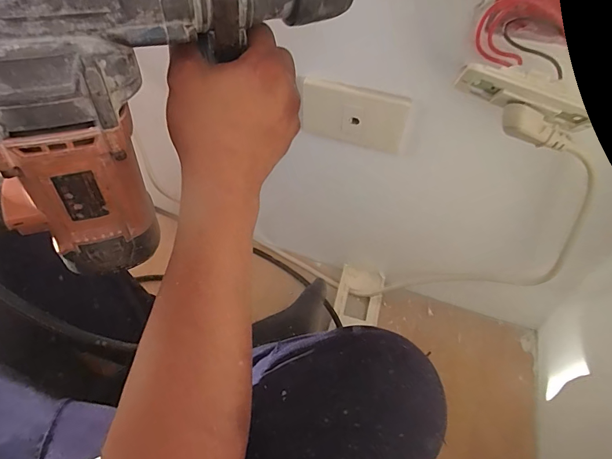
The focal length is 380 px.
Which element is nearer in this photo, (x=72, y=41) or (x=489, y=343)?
(x=72, y=41)

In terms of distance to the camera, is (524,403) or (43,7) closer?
(43,7)

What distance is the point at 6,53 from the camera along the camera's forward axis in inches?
8.18

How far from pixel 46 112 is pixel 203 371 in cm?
18.2

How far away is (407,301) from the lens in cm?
64.6

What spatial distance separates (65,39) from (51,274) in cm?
32.8

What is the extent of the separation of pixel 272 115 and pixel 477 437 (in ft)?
1.710

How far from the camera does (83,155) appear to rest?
0.252 m

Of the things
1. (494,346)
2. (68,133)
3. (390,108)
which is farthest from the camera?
(494,346)

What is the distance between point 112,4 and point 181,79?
54 mm

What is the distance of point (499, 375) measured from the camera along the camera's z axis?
56.6 centimetres

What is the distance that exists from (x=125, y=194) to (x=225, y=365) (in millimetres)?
152

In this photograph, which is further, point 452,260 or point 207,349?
point 452,260

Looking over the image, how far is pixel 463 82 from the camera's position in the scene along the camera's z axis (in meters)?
0.329

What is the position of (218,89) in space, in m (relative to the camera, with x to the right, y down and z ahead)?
(-0.057, -0.091, 0.250)

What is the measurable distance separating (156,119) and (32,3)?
31.8cm

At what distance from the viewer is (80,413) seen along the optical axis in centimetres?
33.6

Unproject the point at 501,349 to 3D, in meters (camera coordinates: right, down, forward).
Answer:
(0.295, 0.181, 0.579)

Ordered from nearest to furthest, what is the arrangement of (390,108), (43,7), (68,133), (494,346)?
(43,7), (68,133), (390,108), (494,346)

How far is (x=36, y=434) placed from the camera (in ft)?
1.069

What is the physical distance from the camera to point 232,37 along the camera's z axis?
252mm

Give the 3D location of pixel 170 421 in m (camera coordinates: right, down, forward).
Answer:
(-0.084, 0.119, 0.239)

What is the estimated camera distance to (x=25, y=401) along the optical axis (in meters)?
0.338
